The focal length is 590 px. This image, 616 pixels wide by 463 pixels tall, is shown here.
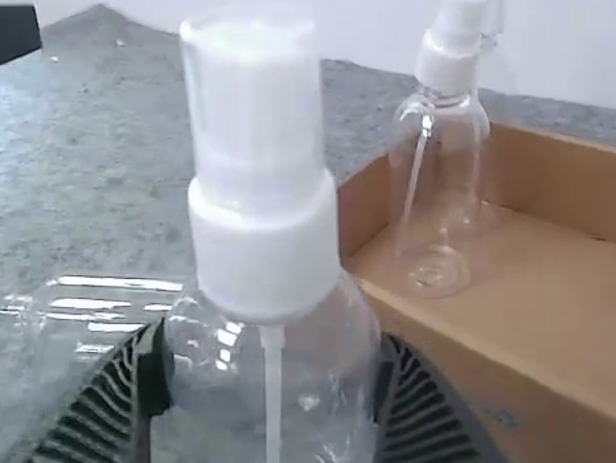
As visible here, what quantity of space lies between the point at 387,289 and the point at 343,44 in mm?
311

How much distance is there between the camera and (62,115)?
507 mm

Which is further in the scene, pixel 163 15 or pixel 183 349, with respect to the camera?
pixel 163 15

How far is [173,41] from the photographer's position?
0.634 meters

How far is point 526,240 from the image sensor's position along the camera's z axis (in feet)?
1.074

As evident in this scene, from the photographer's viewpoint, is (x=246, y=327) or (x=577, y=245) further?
(x=577, y=245)

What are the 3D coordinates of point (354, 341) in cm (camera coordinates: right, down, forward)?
(0.9, 2.2, 11.9)

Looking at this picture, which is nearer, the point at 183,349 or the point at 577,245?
the point at 183,349

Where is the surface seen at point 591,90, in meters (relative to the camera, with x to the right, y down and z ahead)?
(0.209, -0.104, 0.448)

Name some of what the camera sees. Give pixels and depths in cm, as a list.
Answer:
- capped bottle (266, 340): 11.2 cm

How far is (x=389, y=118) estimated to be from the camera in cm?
46.0

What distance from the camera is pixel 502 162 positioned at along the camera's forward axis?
1.093 ft

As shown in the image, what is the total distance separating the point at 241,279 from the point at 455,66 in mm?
162

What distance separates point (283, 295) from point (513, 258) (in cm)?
24.0

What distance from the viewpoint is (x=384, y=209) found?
338 millimetres

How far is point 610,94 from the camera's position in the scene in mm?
443

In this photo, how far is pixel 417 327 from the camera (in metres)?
0.212

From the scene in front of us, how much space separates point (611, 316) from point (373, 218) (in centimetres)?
12.4
